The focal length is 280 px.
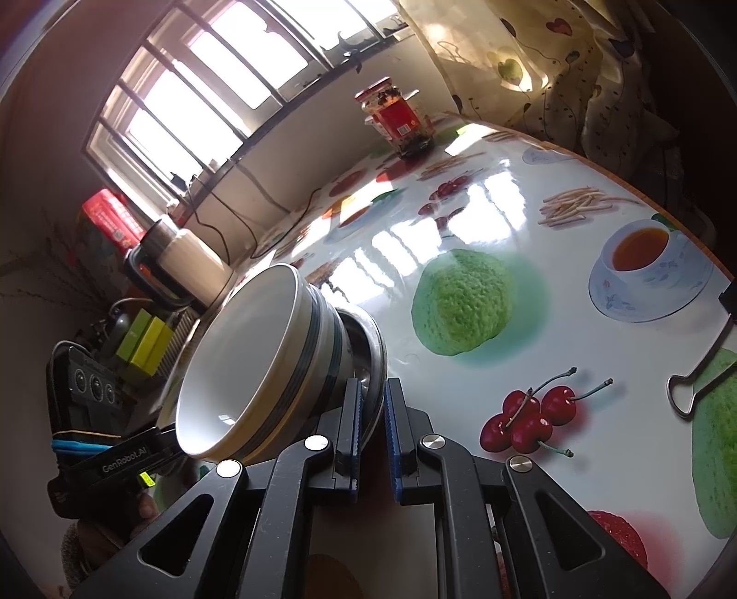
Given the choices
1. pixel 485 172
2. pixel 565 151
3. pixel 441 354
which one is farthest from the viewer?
pixel 485 172

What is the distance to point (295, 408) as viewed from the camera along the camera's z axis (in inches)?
3.92

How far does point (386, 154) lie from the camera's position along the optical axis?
49.8cm

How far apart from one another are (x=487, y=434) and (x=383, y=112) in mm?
407

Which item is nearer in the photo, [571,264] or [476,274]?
[571,264]

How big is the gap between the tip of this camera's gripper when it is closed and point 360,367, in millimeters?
16

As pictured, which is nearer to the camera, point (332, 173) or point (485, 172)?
point (485, 172)

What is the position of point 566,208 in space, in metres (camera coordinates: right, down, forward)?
(0.141, -0.074, 0.155)

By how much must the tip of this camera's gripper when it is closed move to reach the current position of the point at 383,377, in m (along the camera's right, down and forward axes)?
(0.006, -0.007, 0.000)

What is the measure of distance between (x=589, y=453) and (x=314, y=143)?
0.717 m

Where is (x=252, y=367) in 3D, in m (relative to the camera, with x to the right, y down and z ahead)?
(-0.071, 0.033, 0.162)

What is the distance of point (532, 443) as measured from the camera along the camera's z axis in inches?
3.90

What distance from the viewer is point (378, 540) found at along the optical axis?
0.357 ft

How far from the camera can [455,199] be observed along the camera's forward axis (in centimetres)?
24.8

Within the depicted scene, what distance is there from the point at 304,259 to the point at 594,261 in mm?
345

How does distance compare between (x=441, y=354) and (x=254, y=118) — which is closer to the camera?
(x=441, y=354)

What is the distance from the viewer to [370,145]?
0.586 meters

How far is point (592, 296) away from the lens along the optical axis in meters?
0.115

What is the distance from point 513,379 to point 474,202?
0.554ft

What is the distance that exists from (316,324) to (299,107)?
0.644 metres

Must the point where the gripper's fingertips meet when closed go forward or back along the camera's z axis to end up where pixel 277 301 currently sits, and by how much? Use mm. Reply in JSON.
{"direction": "forward", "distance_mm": 31}

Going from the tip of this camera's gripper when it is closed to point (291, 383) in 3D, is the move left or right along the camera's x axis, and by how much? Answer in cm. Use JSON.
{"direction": "left", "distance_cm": 2.9}

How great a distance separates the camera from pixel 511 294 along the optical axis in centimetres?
15.2

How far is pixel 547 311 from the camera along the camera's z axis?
0.130 meters

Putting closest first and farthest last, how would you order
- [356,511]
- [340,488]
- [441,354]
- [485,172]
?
1. [340,488]
2. [356,511]
3. [441,354]
4. [485,172]

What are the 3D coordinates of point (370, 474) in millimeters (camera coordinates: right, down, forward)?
(1, 89, 137)

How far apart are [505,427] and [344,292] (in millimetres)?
191
